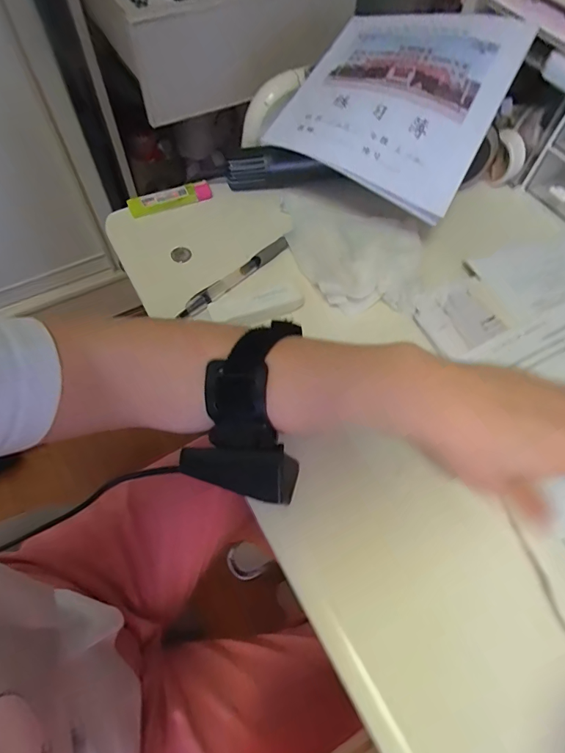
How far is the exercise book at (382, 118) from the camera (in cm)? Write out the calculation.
Edges: (516, 18), (414, 217)
Physical span: about 19.4 cm
Span in pixels = sqrt((516 - 414)^2 + (217 - 18)^2) = 224 px
Focal length: about 420 px
Distance = focal length * physical span / span in pixels = 420 * 19.4 / 224 = 36.4 cm
